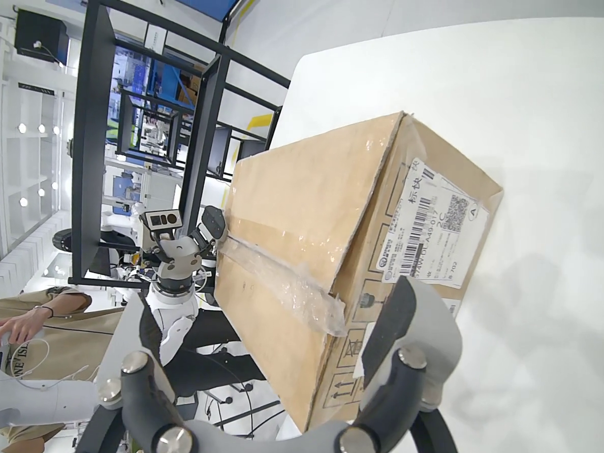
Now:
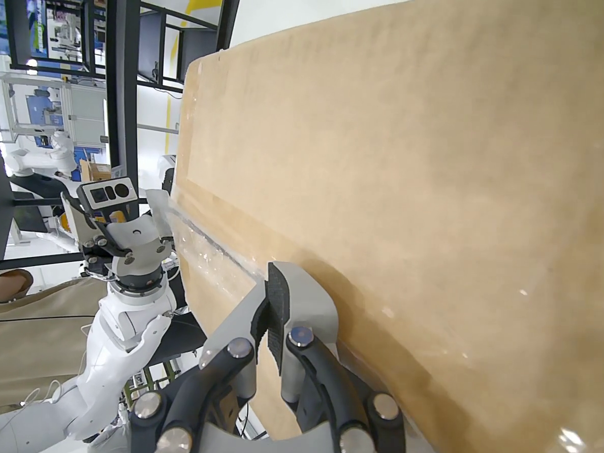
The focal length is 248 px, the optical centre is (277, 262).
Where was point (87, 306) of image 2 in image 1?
hidden
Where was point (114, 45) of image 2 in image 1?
[194, 146]
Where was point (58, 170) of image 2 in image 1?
[132, 229]
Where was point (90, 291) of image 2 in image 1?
hidden
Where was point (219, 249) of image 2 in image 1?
[237, 245]
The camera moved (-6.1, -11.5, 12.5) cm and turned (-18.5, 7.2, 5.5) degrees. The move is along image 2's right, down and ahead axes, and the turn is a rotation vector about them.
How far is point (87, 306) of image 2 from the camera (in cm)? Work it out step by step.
Same point in image 1: hidden, so can't triangulate
Estimated depth ≈ 72.2 cm
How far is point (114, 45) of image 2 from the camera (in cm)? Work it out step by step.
Same point in image 1: (194, 146)
Lens distortion: too large to triangulate
Estimated depth ≈ 59.0 cm
